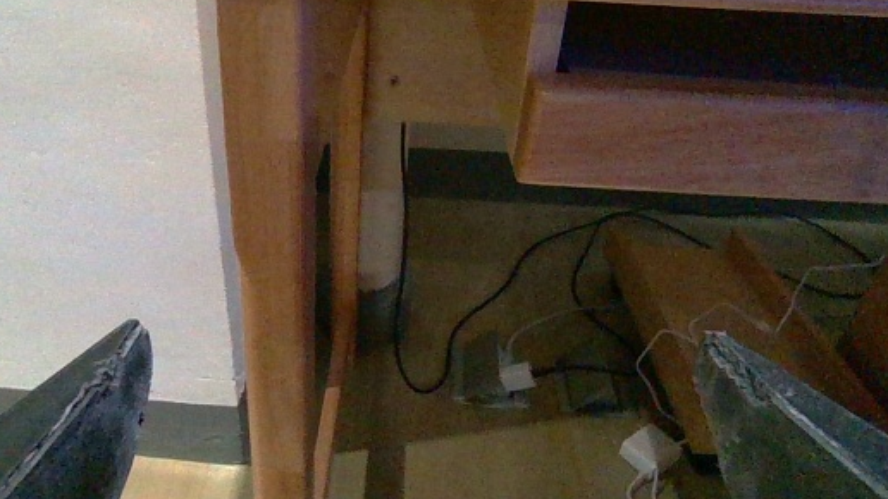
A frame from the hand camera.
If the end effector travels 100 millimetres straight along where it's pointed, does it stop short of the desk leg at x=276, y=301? yes
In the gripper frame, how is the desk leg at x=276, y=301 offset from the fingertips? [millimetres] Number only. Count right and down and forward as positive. (-55, 165, 225)
